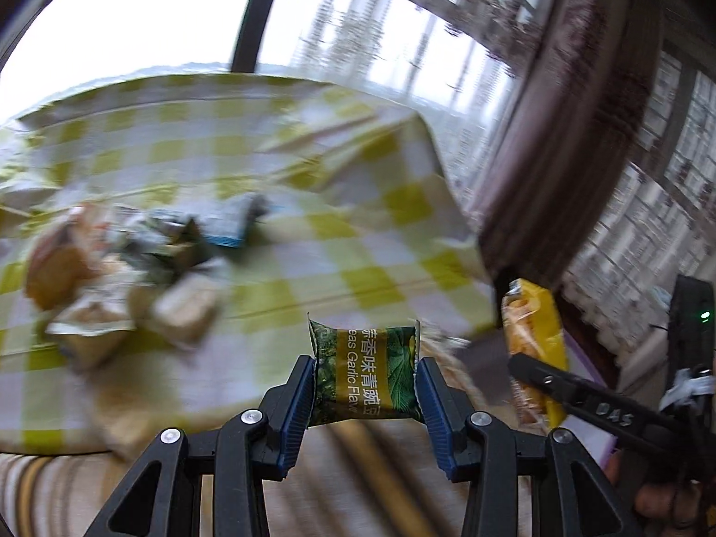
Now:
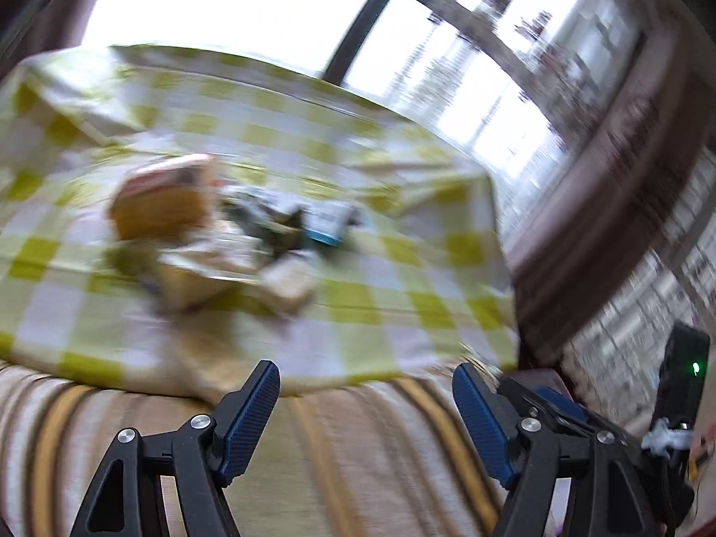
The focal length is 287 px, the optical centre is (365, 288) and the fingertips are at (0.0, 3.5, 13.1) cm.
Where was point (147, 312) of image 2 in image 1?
[70, 376]
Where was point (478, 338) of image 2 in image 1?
[438, 304]
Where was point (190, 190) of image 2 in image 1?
[70, 248]
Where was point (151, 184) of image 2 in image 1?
[44, 254]
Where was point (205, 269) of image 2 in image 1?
[86, 328]
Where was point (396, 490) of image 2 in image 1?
out of view
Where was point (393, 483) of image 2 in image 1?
[295, 534]
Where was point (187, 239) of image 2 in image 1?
[75, 297]
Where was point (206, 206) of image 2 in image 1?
[90, 257]
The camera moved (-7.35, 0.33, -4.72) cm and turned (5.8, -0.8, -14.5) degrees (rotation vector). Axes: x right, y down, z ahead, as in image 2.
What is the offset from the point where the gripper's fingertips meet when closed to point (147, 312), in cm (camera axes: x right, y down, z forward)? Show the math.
Same point in image 1: (70, 376)
Lens distortion: too large to triangulate
Estimated depth ≈ 17.0 cm
Right of the camera ≈ -16.5 cm
Down from the camera ≈ 1.8 cm
Offset = (right, down, depth) - fingertips = (-16.5, 1.8, 17.0) - (0.0, 3.5, 13.1) = (-16.5, -1.7, 3.9) cm
Would the fingertips close on that exact spot? no
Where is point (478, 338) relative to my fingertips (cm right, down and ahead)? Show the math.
Same point in image 1: (438, 304)
Lens distortion: too large to triangulate
Estimated depth ≈ 35.0 cm
Right of the camera ≈ 14.7 cm
Down from the camera ≈ 6.5 cm
Offset = (right, down, depth) - fingertips = (14.7, 6.5, 35.0) - (0.0, 3.5, 13.1) = (14.7, 3.0, 21.9) cm
Would the fingertips close on that exact spot? no
